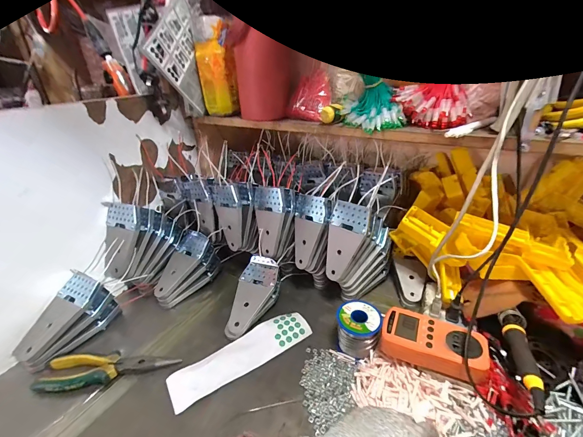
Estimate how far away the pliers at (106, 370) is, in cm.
42.2
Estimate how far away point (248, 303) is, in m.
0.494
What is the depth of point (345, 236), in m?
0.483
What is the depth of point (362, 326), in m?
0.409
